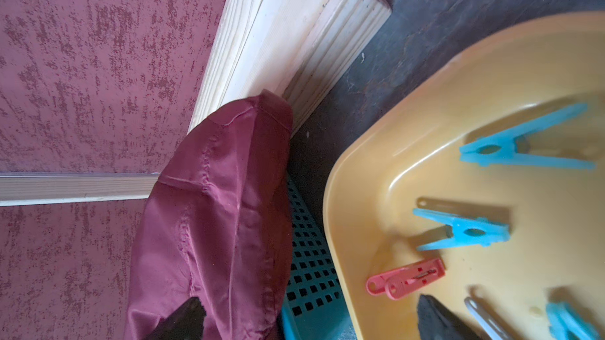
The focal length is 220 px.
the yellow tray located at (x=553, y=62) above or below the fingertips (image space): above
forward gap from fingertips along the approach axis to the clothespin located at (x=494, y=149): 7.0 cm
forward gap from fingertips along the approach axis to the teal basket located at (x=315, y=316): 5.2 cm
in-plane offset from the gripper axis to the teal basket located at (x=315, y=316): right 0.5 cm, down 7.9 cm
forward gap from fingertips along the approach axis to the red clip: 4.0 cm
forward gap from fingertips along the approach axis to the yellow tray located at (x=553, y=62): 4.6 cm
